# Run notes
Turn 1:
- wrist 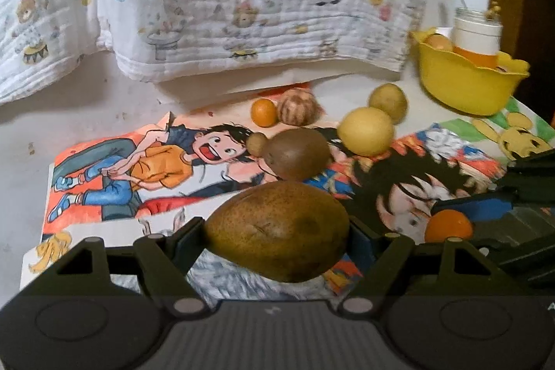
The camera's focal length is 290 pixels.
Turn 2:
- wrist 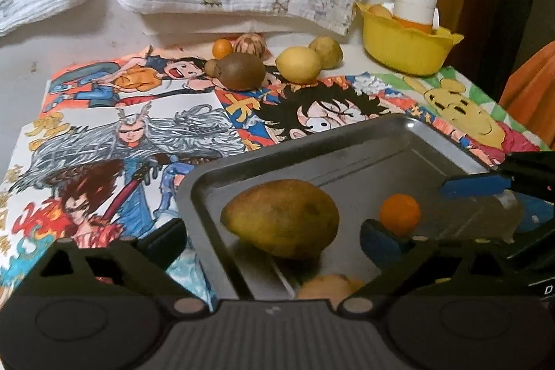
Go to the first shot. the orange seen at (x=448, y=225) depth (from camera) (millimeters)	150
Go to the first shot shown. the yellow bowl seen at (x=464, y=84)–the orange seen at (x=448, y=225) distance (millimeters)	299
